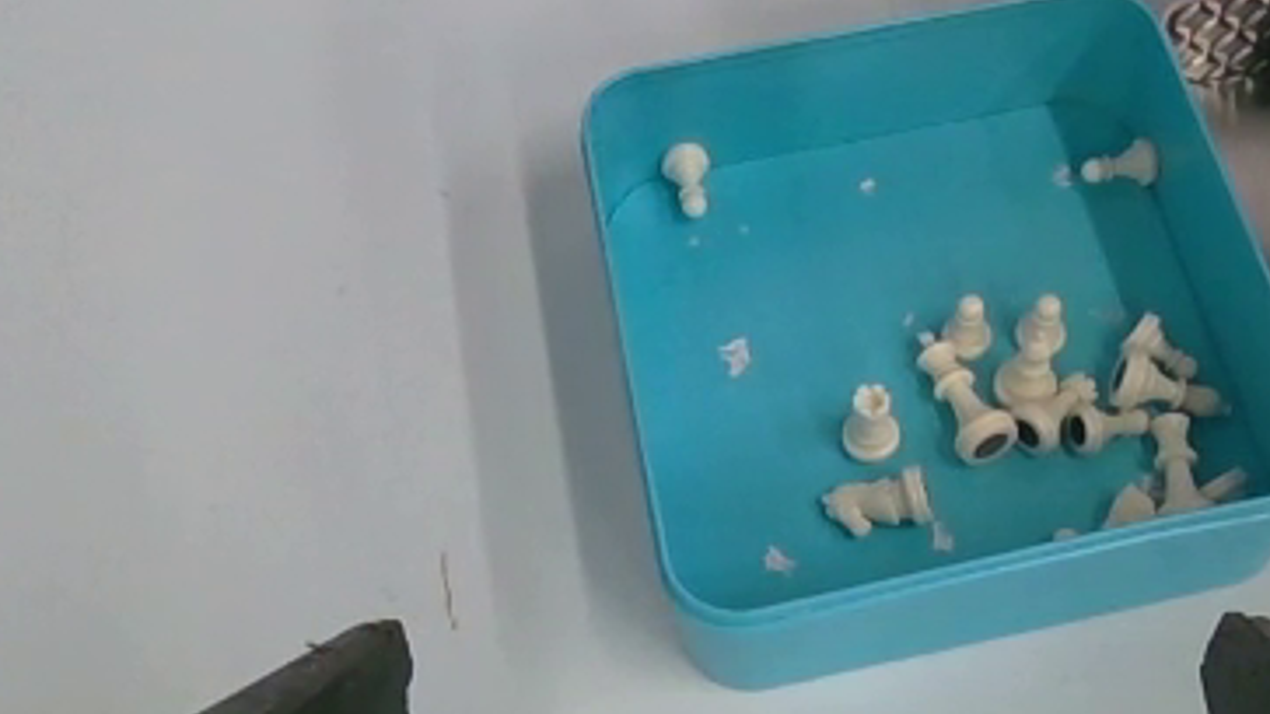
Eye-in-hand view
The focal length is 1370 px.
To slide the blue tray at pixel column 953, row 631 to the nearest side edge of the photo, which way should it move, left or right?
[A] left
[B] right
[B]
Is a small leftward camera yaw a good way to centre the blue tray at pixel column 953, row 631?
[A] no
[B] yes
[A]
